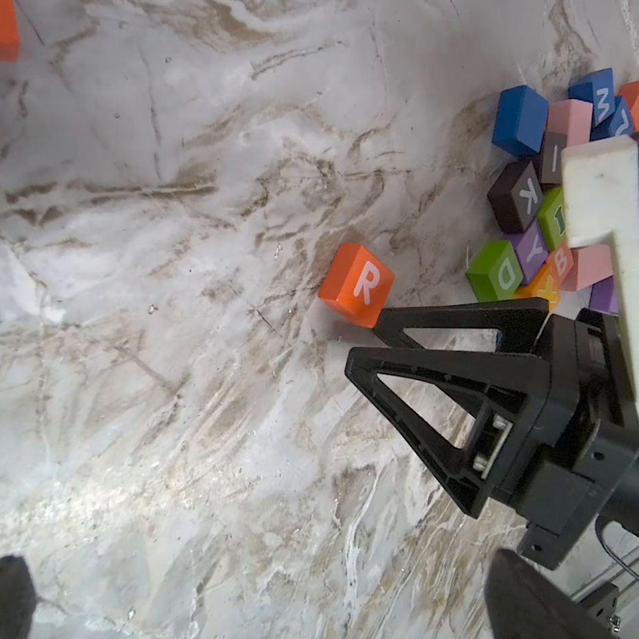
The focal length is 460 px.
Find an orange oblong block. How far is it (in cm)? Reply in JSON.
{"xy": [358, 282], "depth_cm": 21.8}
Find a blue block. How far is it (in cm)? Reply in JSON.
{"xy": [525, 110], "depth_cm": 26.8}
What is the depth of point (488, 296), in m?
0.29
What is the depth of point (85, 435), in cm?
17.6
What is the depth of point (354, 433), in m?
0.25
